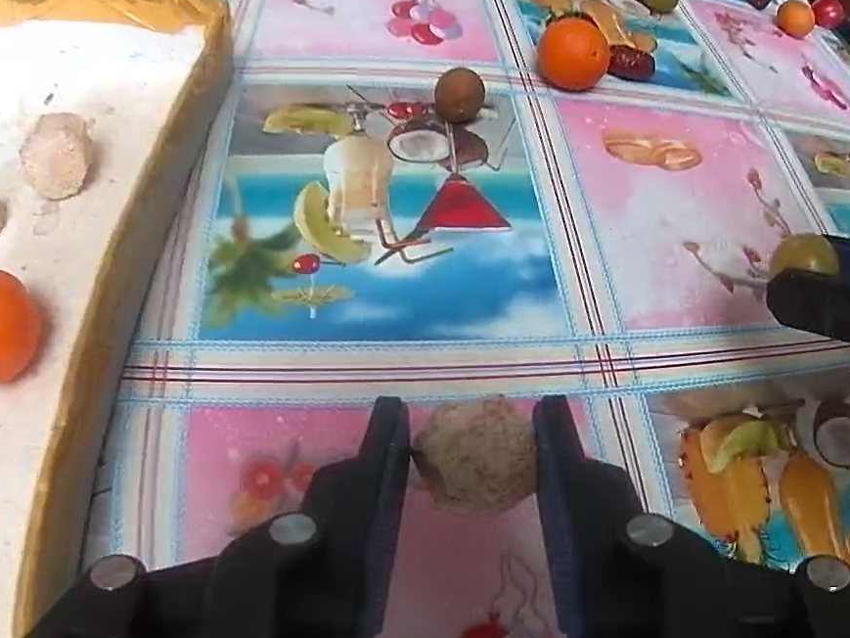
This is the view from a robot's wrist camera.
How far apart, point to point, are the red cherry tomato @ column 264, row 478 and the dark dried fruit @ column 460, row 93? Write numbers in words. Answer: one hundred sixty-six millimetres
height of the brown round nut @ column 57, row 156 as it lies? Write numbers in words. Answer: twenty-eight millimetres
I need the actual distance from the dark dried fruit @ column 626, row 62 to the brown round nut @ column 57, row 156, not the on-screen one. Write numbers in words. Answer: two hundred sixty-eight millimetres
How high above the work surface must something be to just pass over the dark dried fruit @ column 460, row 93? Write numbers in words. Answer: twenty-one millimetres
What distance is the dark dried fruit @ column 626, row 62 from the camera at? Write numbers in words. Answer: two hundred ninety-five millimetres
